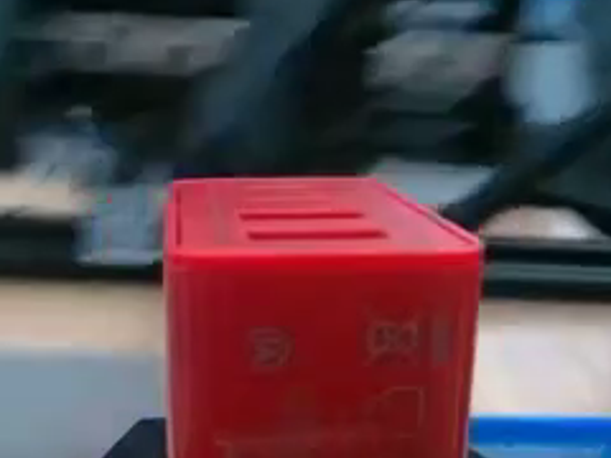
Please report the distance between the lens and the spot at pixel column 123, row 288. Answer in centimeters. Approximately 54.2 cm
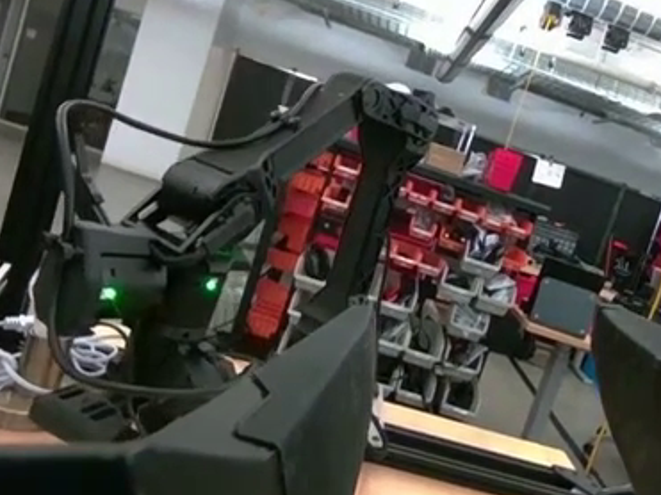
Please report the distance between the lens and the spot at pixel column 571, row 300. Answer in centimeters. Approximately 219.8 cm
